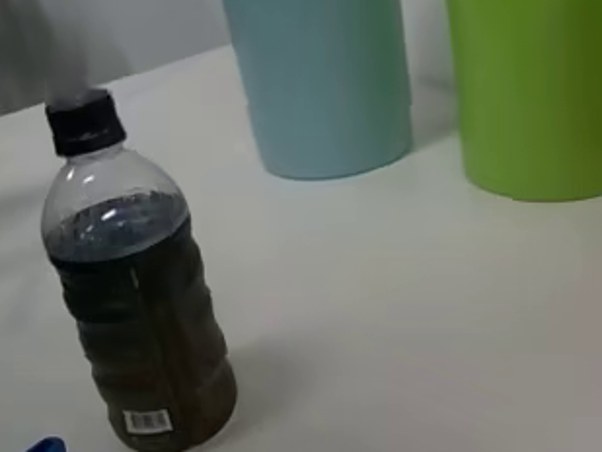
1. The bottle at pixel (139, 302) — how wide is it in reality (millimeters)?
Probably around 66 millimeters.
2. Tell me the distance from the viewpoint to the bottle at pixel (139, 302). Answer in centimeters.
Estimated at 35.0 centimeters.
